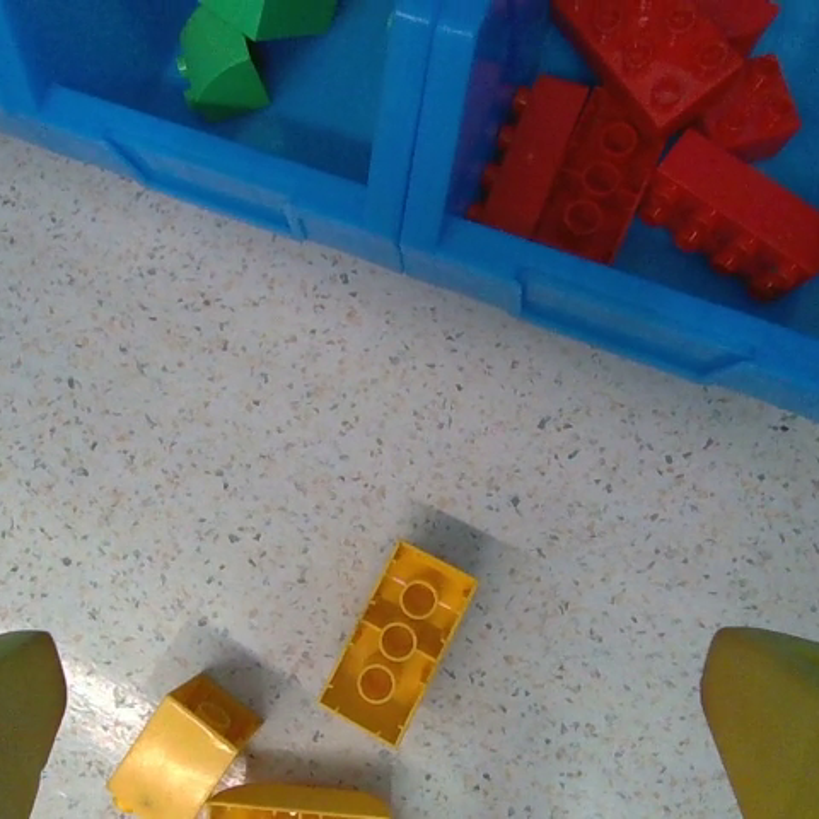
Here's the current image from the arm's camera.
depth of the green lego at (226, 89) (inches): 10.6
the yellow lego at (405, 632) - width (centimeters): 3.1
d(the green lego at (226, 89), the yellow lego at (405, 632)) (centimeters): 22.2
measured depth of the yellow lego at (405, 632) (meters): 0.232
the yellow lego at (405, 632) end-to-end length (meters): 0.063
